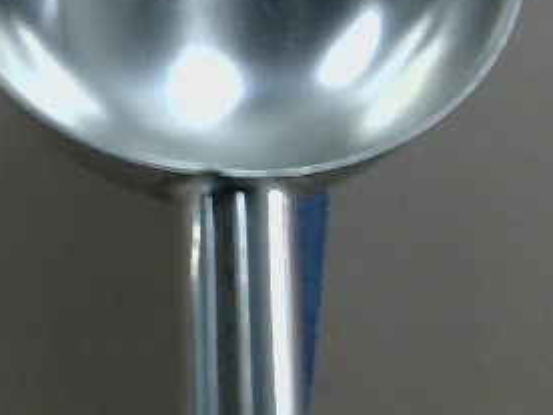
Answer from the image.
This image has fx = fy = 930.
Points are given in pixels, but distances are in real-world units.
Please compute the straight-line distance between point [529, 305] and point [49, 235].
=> That's roughly 14 centimeters.
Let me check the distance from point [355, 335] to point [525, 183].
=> Approximately 7 centimeters.
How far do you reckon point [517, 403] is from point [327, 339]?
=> It comes to 5 centimeters.
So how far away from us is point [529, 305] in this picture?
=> Point [529, 305] sits about 28 centimeters away.
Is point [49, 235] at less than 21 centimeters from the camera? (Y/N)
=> N.
